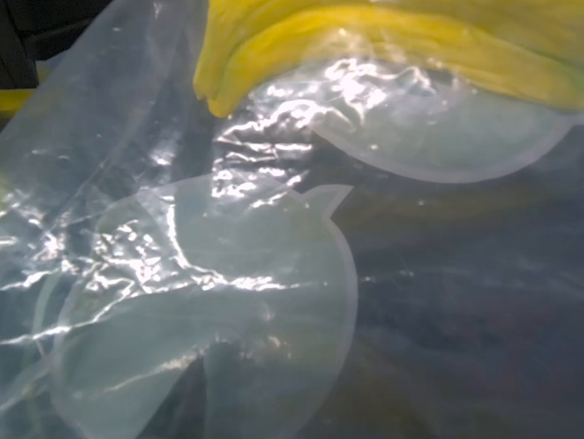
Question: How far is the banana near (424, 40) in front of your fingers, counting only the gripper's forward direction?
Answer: About 25 millimetres.

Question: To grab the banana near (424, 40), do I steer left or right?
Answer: Right.

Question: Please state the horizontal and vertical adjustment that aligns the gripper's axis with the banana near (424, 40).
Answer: Right: 37 millimetres, up: 88 millimetres.

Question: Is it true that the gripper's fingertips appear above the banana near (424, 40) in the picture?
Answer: No.

